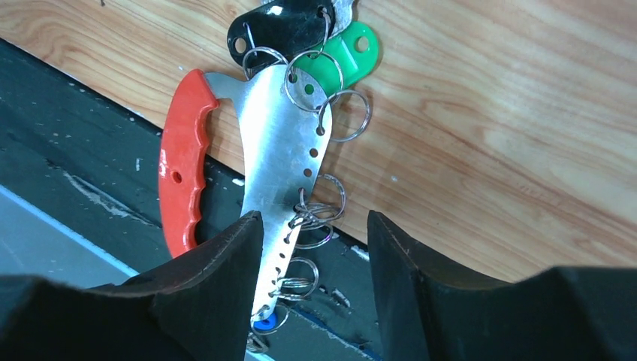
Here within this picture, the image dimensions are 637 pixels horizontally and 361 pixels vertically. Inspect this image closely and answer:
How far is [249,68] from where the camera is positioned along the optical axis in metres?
0.139

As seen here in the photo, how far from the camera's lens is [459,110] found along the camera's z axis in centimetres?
12.5

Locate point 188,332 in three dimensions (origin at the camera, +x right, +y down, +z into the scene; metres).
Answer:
(-0.025, 0.031, 0.064)

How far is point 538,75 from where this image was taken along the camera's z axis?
11.2cm

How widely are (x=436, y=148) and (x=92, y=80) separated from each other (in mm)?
191

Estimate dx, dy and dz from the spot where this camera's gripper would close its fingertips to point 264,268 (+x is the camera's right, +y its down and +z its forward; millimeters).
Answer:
(-21, 31, 25)

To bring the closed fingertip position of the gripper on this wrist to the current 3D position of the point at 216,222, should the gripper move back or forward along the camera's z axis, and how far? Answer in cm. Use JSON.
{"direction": "forward", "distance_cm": 4.3}

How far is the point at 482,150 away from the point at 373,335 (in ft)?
0.395

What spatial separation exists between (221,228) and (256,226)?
0.071m

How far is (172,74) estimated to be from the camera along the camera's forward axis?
0.164 metres

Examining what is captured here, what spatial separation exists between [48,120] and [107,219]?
2.91 inches

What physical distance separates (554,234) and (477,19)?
0.297 feet

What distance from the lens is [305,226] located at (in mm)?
164

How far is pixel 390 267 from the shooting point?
0.098 meters

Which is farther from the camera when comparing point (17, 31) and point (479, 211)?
point (17, 31)

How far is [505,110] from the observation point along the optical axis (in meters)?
0.119

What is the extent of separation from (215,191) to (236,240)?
85 millimetres

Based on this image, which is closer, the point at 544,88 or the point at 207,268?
the point at 207,268

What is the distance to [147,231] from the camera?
21.4 cm

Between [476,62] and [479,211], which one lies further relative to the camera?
[479,211]

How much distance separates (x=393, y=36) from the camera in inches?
4.81

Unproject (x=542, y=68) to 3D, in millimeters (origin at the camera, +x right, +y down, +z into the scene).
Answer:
(79, -38, 110)

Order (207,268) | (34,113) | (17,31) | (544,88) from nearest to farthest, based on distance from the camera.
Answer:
(207,268), (544,88), (17,31), (34,113)

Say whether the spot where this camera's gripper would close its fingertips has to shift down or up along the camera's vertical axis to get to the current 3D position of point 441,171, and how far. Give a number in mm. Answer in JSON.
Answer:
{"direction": "up", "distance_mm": 21}

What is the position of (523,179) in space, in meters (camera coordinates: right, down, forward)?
(0.082, 0.000, 0.126)

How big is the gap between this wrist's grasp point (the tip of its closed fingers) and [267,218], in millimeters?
23

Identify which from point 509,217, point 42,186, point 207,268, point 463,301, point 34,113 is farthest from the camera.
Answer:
point 42,186
